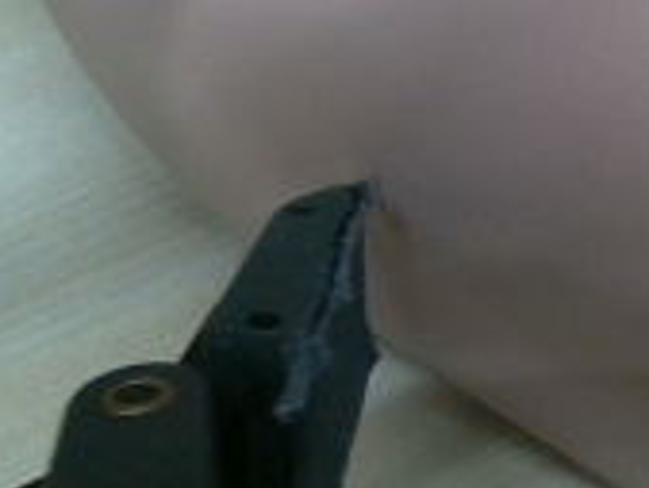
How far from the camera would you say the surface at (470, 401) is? 13.9 cm
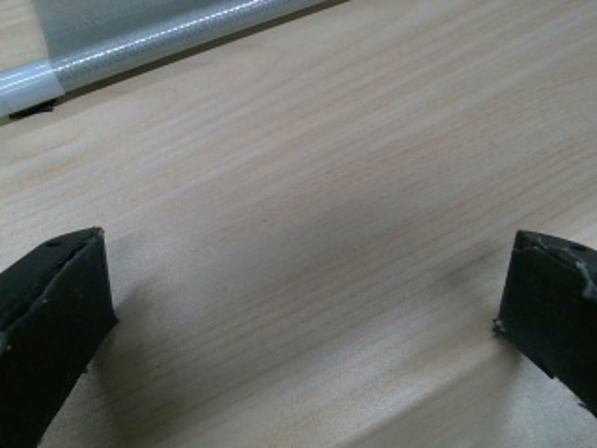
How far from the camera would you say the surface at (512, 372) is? 9.8 cm
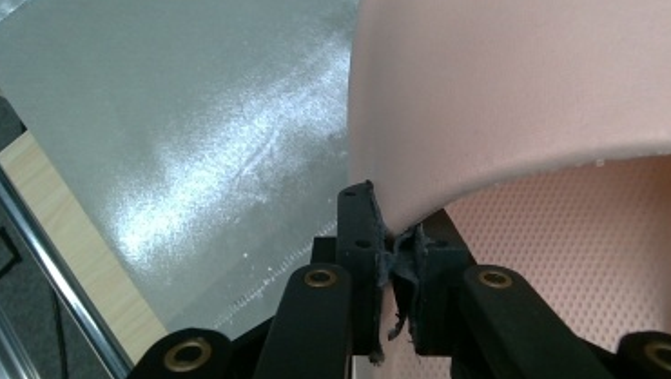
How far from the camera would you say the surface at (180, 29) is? 28.5 cm
